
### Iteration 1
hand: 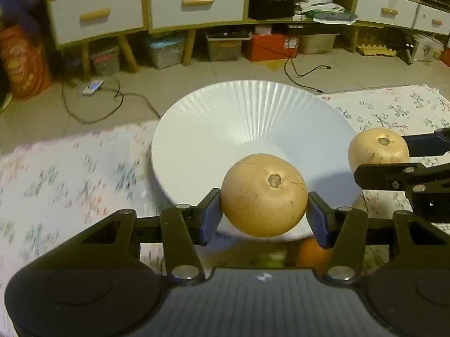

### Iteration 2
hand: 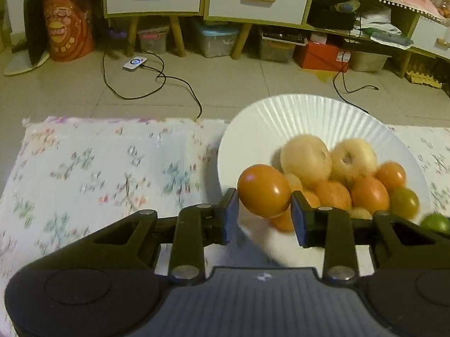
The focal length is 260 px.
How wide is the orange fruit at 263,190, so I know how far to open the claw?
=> About 3.4 cm
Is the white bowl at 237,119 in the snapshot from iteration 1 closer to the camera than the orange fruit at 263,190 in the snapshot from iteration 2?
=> No
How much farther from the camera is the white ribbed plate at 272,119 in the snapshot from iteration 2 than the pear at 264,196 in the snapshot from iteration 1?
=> 13.8 cm
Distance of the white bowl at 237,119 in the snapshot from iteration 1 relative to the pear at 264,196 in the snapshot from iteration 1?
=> About 18.3 cm
